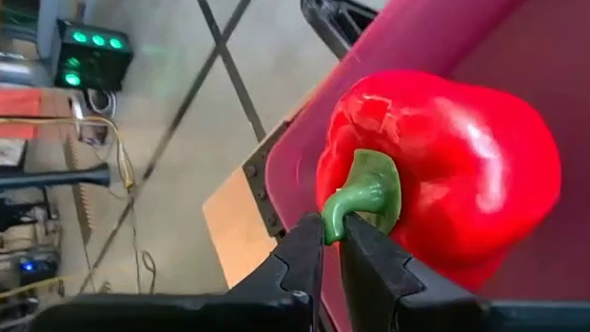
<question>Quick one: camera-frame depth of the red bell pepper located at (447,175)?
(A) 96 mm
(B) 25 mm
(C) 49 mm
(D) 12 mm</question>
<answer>A</answer>
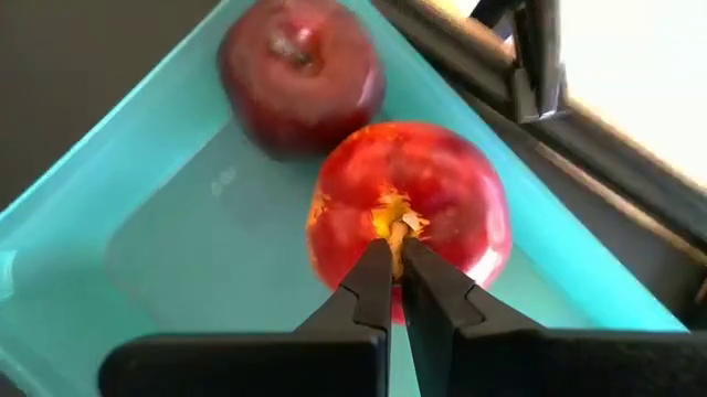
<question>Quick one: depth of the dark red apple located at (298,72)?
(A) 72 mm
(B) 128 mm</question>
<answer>B</answer>
